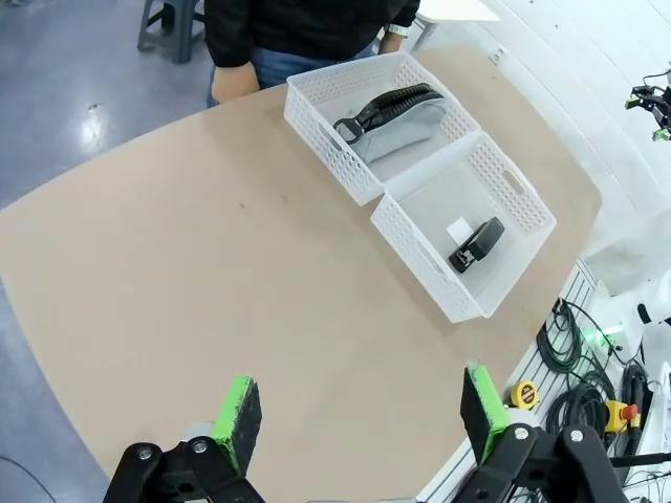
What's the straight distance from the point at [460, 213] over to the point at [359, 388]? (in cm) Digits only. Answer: 34.4
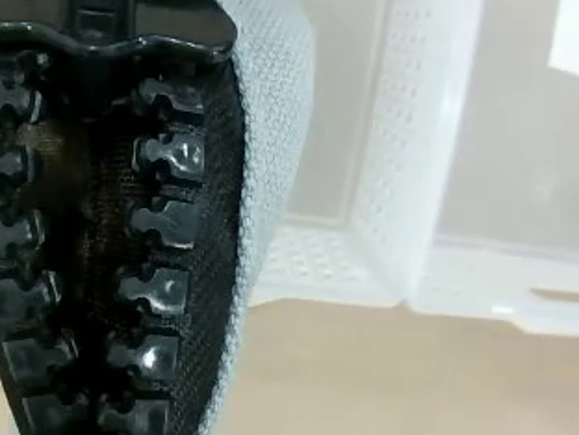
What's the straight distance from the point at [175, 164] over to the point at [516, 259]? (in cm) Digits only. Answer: 31.1
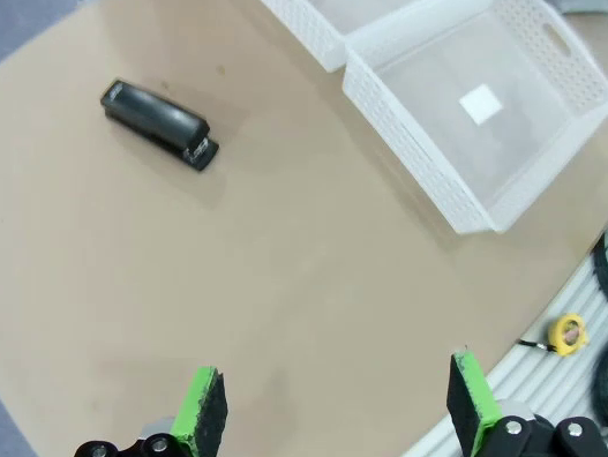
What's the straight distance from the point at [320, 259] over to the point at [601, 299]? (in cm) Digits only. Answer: 53.9
